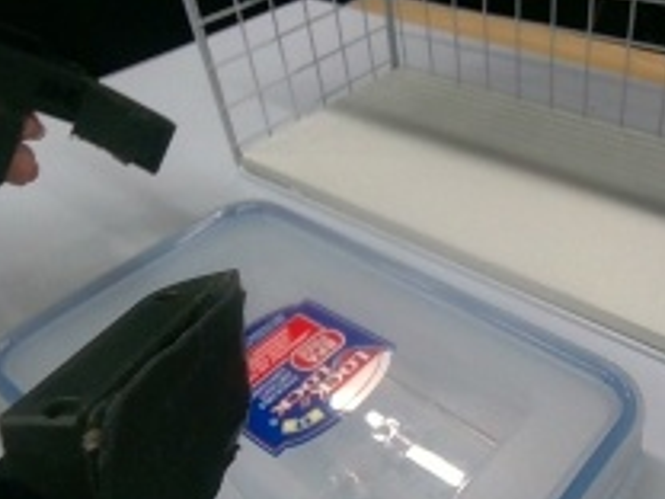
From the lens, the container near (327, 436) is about 7.6 inches away.
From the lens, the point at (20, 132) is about 8.3 inches away.
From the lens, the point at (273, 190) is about 17.2 inches away.
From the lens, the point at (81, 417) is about 2.6 inches away.
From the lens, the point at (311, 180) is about 16.4 inches away.
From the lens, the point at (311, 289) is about 9.8 inches away.
